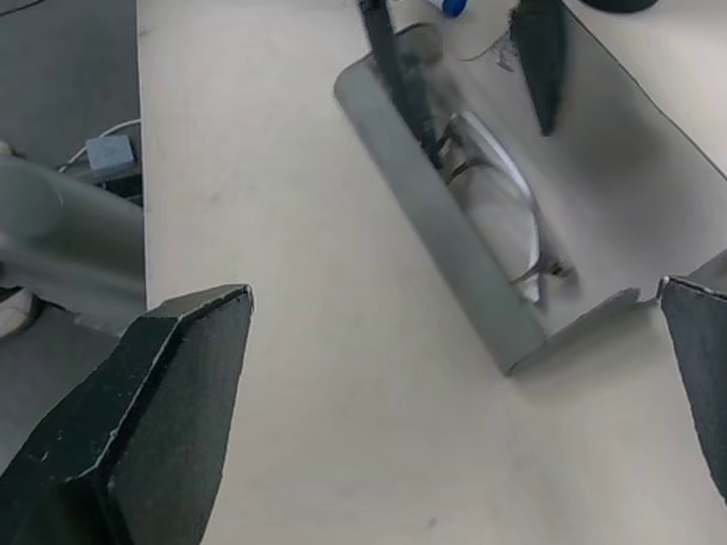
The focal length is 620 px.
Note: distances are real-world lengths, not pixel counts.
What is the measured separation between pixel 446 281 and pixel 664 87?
16.5 centimetres

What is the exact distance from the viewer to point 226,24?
0.312 meters

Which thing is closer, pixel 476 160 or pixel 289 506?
pixel 289 506

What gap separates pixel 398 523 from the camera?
0.691ft

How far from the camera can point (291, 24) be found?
31.3 cm

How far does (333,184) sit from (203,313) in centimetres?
18.9

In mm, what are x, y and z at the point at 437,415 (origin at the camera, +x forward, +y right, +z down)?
(226, 27, 51)

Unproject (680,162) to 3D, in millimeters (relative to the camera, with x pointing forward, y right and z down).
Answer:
(255, 134, -47)

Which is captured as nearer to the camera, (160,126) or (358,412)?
(358,412)

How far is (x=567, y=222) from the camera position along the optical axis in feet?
0.844

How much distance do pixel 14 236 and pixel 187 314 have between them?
1.076 ft

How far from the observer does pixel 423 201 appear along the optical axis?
0.841 ft

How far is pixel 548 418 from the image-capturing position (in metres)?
0.226

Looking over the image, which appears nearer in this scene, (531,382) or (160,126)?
(531,382)

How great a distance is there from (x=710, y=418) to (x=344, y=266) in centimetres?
17.5

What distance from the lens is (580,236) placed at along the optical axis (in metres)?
0.255

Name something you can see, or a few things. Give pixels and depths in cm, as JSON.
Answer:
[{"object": "open case", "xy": [628, 214], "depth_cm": 25.3}]

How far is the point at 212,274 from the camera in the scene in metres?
0.251
